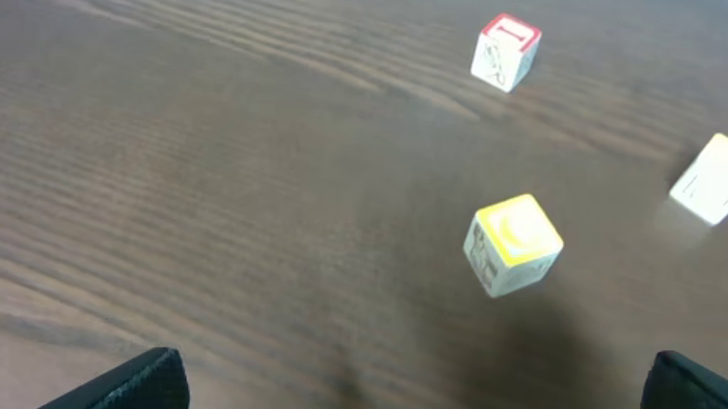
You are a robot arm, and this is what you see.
My fingers vs the block at (515,244): how far apart, left to right?
(A) 4.5 centimeters to the left
(B) 4.5 centimeters to the right
(B) 4.5 centimeters to the right
Question for the scene: gripper goes 16 centimeters ahead in its facing direction — is the block at (515,244) still beyond it?
(A) No
(B) Yes
(A) No
